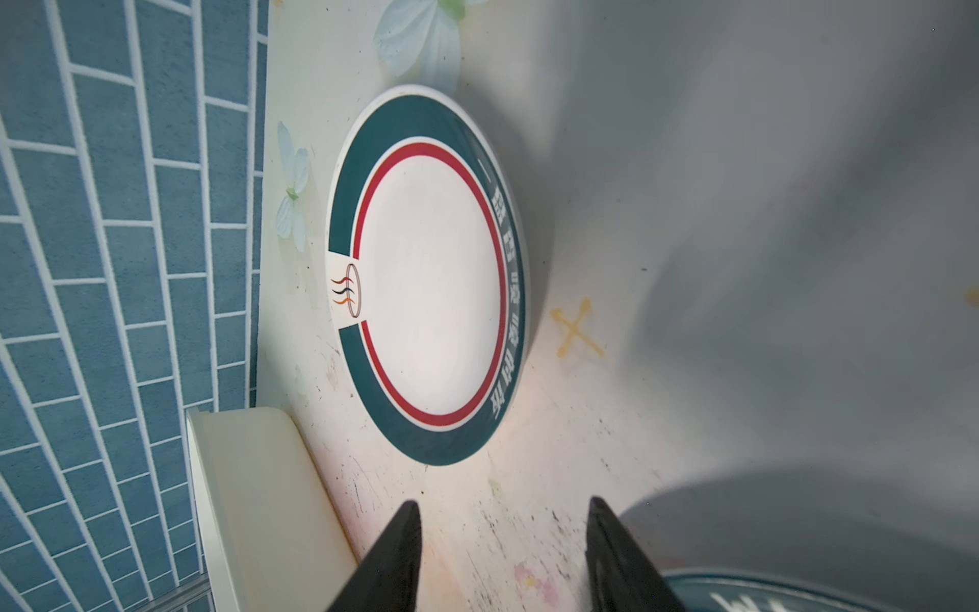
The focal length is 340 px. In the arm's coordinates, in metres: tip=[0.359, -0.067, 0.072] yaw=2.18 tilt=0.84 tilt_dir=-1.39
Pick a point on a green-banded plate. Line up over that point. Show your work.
Green-banded plate: at (431, 286)
Spot straight below the gripper: (598, 441)
Error right in the image ≈ -0.105 m
Error up in the image ≈ 0.052 m
Image right, in the arm's axes = (cos(yaw), sin(yaw)) = (cos(2.18), sin(2.18)) = (-0.572, 0.820)
Image up, in the arm's axes = (-sin(yaw), cos(yaw)) = (-0.820, -0.572)
Move = error right × image right + error up × image up = -0.105 × (-0.572, 0.820) + 0.052 × (-0.820, -0.572) = (0.017, -0.116) m
New position = tip + move = (0.359, -0.067) + (0.017, -0.116) = (0.376, -0.183) m
Length of the move = √(0.017² + (-0.116)²) = 0.117 m
Lined up before moving (within 0.02 m)? 0.117 ≥ 0.02, so no
